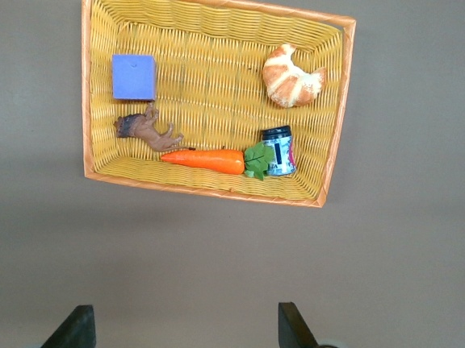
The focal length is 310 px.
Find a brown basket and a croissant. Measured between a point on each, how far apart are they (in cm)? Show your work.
Brown basket: at (211, 46), depth ≈ 51.1 cm
Croissant: at (291, 88), depth ≈ 48.0 cm
Difference across the image ≈ 14.8 cm
Depth difference = 51.1 − 48.0 = 3.1 cm
Total distance = √(difference across the image² + depth difference²) = √(14.8² + 3.1²) = 15.1 cm
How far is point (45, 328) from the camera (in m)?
0.621
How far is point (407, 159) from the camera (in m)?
0.556
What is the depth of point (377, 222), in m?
0.583
